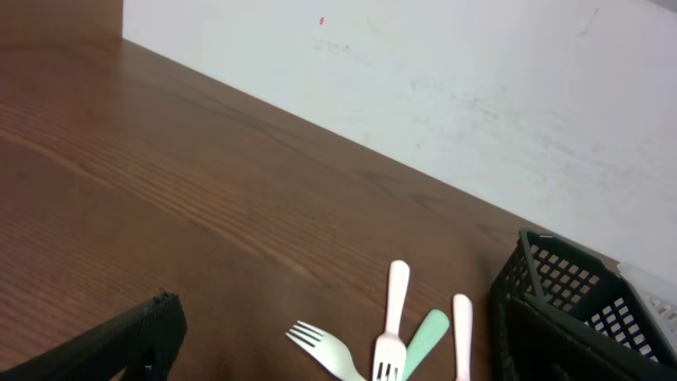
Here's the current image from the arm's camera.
- How far away from the fingertips is the black basket at [551, 270], in centimeters? Tell me briefly.
- Around 36.8 cm to the black basket at [551, 270].
- gripper has to go left to reach the white fork at [391, 349]? Yes or no?
- no
- 10 cm forward along the gripper axis — would that still leave it short of the white fork at [391, 349]? Yes or no?
- yes
